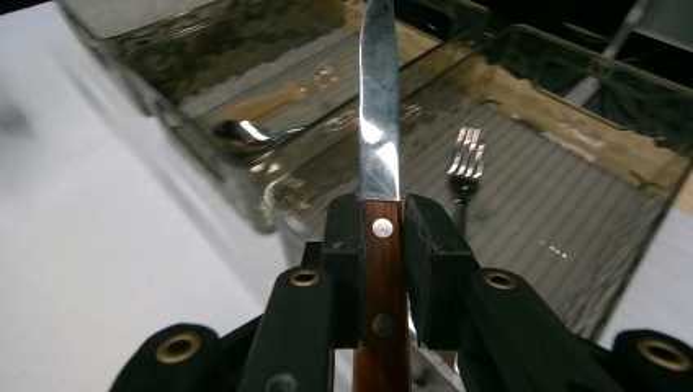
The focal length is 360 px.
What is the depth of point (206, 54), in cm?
32.7
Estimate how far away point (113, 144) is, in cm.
30.8
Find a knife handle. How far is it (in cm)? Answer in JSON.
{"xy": [381, 356], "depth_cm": 8.4}
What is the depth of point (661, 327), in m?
0.213
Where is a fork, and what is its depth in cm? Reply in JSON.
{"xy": [464, 170], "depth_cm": 28.7}
